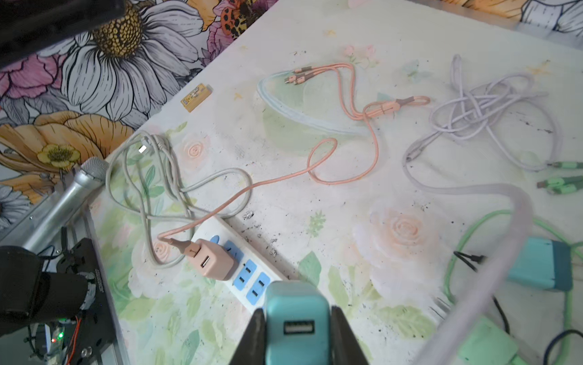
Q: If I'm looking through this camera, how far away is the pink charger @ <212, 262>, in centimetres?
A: 24.8 cm
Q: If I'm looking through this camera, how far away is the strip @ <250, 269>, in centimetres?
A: 27.9 cm
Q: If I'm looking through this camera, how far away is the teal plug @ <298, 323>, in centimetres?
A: 8.0 cm
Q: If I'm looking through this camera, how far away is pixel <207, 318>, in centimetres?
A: 30.2 cm
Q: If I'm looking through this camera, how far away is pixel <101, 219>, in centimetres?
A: 44.9 cm
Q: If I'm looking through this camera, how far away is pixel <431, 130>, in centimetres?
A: 30.8 cm
